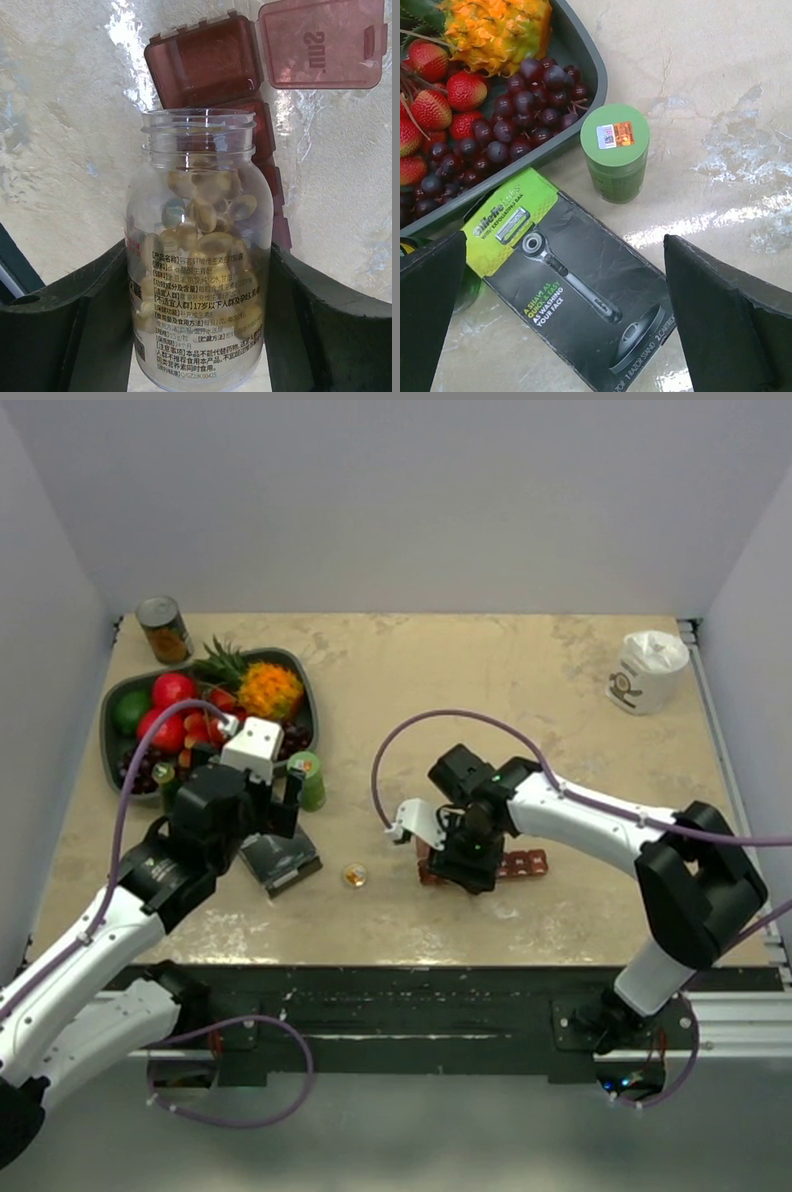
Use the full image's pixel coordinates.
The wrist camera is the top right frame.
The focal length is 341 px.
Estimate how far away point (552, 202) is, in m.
0.287
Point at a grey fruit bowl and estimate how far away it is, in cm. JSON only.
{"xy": [580, 53], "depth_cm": 33.7}
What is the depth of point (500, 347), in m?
0.308
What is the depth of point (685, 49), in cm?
37.5
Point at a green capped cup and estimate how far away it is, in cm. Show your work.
Location: (616, 151)
Edges: (582, 148), (646, 158)
Apparent size = sqrt((646 - 582)^2 + (158 - 148)^2) = 65 px
Actual size ≈ 4.7 cm
Depth = focal length * actual size / apparent size = 341 * 4.7 / 65 = 24.7 cm
